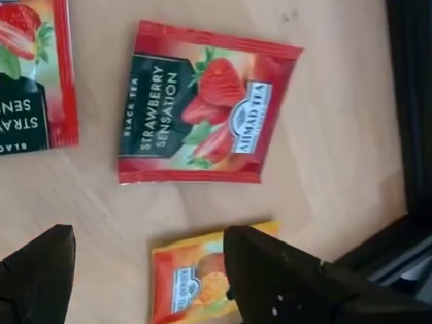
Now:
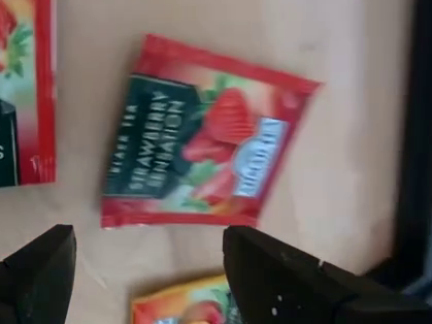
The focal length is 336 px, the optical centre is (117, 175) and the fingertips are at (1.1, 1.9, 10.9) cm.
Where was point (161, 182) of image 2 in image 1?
[166, 142]
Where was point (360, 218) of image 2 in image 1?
[366, 173]
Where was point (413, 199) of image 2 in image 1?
[416, 151]
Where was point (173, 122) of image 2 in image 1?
[170, 90]
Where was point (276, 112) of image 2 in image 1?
[262, 77]
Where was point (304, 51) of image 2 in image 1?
[283, 21]
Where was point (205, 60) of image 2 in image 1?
[193, 37]
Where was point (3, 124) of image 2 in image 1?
[36, 100]
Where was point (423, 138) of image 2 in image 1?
[413, 90]
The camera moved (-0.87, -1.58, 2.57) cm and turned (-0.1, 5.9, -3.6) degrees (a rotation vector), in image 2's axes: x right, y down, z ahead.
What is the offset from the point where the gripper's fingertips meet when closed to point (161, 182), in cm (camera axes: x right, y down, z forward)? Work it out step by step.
Match in image 1: (166, 142)
Lens distortion: small
Without the rotation = (166, 142) rotated by (0.1, -5.9, 3.6) degrees = (133, 144)
Parallax in y = 144 − 182 = -38 px
Pixels from centre = 144 − 175 = -31 px
Depth = (focal length × move down − pixels from centre × move ahead) / parallax = (336 × (-1.58) − (-31) × 2.57) / (-38) = (-530.88 − (-79.67)) / (-38) = -451.21 / (-38) = 11.9 cm
Right of the camera = (x − centre x) × depth / focal length = (161 − 117) × 11.9 / 336 = 1.6 cm
Down from the camera = (y − centre y) × depth / focal length = (182 − 175) × 11.9 / 336 = 0.2 cm
From the fingertips = (right, down, depth) − fingertips = (1.6, 0.2, 11.9) − (1.1, 1.9, 10.9) = (0.5, -1.7, 1.0) cm
Between the fingers? maybe
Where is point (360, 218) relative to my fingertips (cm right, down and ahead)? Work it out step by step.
Match in image 1: (366, 173)
Lens distortion: small
Without the rotation = (366, 173) rotated by (0.1, -5.9, 3.6) degrees = (316, 186)
Parallax in x = 316 − 360 = -44 px
Pixels from centre = 316 − 117 = 199 px
Depth = (focal length × move right − pixels from centre × move ahead) / parallax = (336 × (-0.87) − 199 × 2.57) / (-44) = (-292.32 − 511.43) / (-44) = -803.75 / (-44) = 18.3 cm
Right of the camera = (x − centre x) × depth / focal length = (360 − 117) × 18.3 / 336 = 13.2 cm
Down from the camera = (y − centre y) × depth / focal length = (218 − 175) × 18.3 / 336 = 2.3 cm
From the fingertips = (right, down, depth) − fingertips = (13.2, 2.3, 18.3) − (1.1, 1.9, 10.9) = (12.1, 0.4, 7.4) cm
Between the fingers? no
